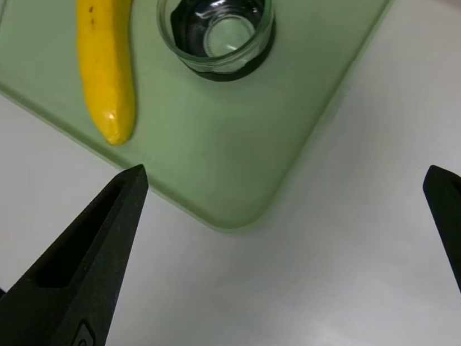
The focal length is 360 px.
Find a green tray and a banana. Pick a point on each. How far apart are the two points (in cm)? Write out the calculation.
Green tray: at (220, 135), depth ≈ 28.1 cm
Banana: at (96, 41), depth ≈ 26.1 cm
Offset in the image plane ≈ 11.0 cm
Depth offset = 28.1 − 26.1 = 2.0 cm
Distance = √(offset in the image plane² + depth offset²) = √(11.0² + 2.0²) = 11.2 cm
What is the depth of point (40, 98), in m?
0.308
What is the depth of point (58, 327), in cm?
6.4
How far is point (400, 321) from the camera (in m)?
0.253
